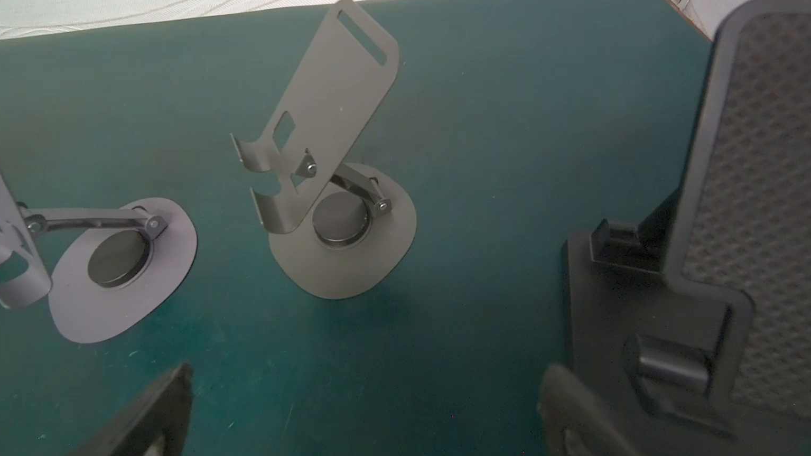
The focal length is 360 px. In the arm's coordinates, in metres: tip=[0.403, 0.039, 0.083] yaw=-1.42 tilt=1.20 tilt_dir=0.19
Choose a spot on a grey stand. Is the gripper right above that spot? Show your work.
Grey stand: pixel (335, 163)
Where the gripper would land: (381, 434)
Error right in the picture ~ -0.009 m
Error up in the picture ~ 0.070 m
Picture right, in the arm's axes = (cos(yaw), sin(yaw)) = (cos(-1.42), sin(-1.42)) = (0.150, -0.989)
Picture up, in the arm's axes = (-sin(yaw), cos(yaw)) = (0.989, 0.150)
Move = error right * picture right + error up * picture up = -0.009 * (0.150, -0.989) + 0.070 * (0.989, 0.150) = (0.068, 0.019) m
Target = tip + move = (0.403, 0.039) + (0.068, 0.019) = (0.471, 0.058) m
Length of the move = sqrt(0.068**2 + 0.019**2) = 0.071 m
Lined up (within 0.02 m)? 0.071 >= 0.02, so no
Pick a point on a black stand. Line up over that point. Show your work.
Black stand: pixel (745, 234)
Where the gripper would land: (381, 434)
Error right in the picture ~ 0.095 m
Error up in the picture ~ 0.022 m
Picture right, in the arm's axes = (cos(yaw), sin(yaw)) = (cos(-1.42), sin(-1.42)) = (0.150, -0.989)
Picture up, in the arm's axes = (-sin(yaw), cos(yaw)) = (0.989, 0.150)
Move = error right * picture right + error up * picture up = 0.095 * (0.150, -0.989) + 0.022 * (0.989, 0.150) = (0.036, -0.091) m
Target = tip + move = (0.403, 0.039) + (0.036, -0.091) = (0.439, -0.052) m
Length of the move = sqrt(0.036**2 + (-0.091)**2) = 0.098 m
Lined up to begin with (within 0.02 m)? 0.098 >= 0.02, so no
